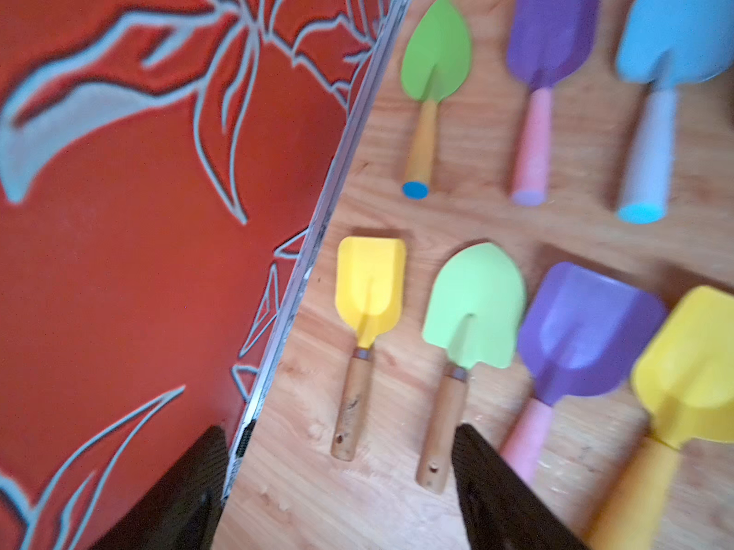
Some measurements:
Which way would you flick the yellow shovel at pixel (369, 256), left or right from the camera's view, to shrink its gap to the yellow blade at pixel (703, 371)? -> Right.
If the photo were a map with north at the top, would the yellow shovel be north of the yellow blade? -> Yes.
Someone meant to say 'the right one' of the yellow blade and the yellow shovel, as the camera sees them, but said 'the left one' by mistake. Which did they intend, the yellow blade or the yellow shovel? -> The yellow blade.
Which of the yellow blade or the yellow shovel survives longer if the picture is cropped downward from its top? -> The yellow blade.
